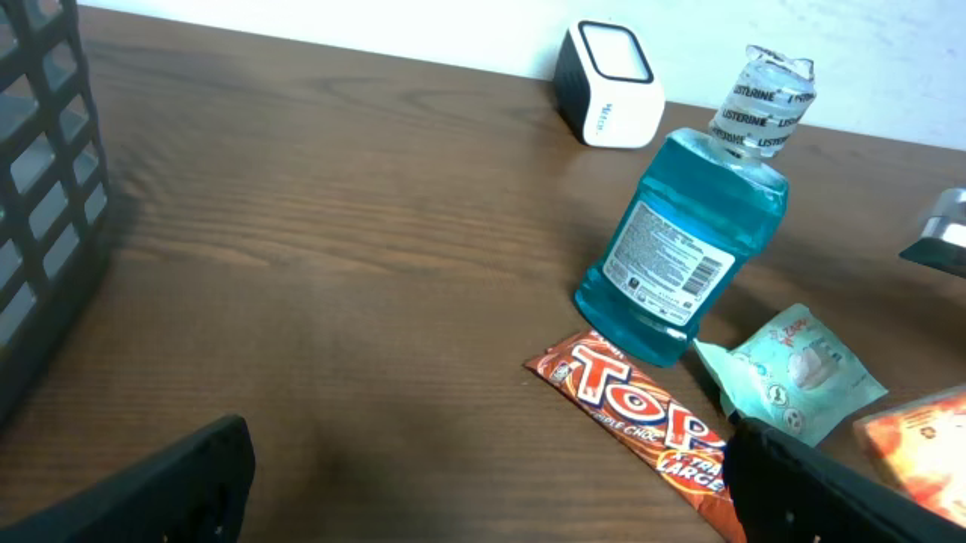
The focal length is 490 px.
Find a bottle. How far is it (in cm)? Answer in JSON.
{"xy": [710, 204], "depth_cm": 23.8}
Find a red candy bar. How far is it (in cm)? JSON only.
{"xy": [581, 367], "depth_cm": 27.3}
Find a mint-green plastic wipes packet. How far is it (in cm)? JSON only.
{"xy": [793, 377], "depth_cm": 28.9}
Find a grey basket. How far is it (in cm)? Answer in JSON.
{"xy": [55, 193], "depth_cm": 20.1}
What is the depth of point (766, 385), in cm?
28.3
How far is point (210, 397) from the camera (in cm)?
23.1
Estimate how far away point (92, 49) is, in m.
0.427
